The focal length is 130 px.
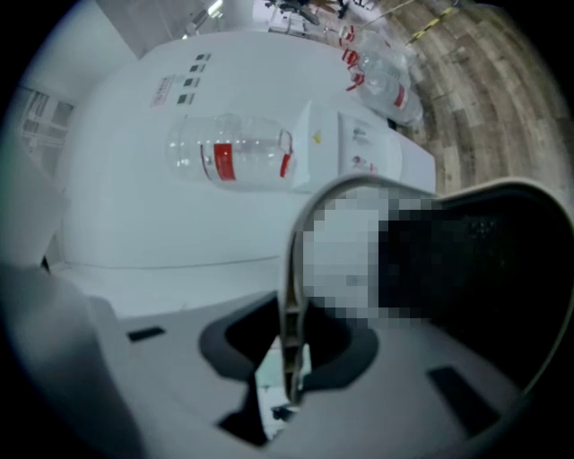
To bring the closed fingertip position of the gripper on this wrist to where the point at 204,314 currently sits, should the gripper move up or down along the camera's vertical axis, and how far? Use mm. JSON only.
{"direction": "down", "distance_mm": 437}

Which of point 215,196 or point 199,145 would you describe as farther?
point 215,196

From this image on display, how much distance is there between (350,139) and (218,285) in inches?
34.93

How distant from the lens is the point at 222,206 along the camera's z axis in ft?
2.001

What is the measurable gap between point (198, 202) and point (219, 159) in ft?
1.058

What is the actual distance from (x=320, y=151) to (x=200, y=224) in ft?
2.020

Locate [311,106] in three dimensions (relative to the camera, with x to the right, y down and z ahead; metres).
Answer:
(0.073, -0.384, 0.341)

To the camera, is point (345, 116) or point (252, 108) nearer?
point (345, 116)

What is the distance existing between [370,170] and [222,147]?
511 mm

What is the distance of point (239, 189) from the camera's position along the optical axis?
2.021 ft

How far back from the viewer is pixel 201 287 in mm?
626

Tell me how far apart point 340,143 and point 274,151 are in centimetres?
29.2

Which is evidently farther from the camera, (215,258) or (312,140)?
(215,258)

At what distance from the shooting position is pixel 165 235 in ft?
1.844

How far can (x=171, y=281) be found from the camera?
0.591 m

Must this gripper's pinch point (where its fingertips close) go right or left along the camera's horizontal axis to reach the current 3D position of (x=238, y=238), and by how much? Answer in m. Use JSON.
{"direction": "left", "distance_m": 0.241}

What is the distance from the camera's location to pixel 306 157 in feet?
1.215

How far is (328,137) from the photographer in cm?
36.2

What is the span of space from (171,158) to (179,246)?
444mm

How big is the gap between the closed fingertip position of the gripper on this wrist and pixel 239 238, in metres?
0.583

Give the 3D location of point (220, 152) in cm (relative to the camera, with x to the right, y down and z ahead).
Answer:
(-20.9, -22.7, 35.7)

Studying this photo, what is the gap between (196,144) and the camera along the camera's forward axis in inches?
12.93

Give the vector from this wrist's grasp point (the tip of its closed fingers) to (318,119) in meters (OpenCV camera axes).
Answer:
(0.100, -0.387, 0.243)

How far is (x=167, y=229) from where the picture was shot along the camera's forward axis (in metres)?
0.561

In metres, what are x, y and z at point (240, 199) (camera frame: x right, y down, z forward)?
(-0.230, -0.133, 0.623)
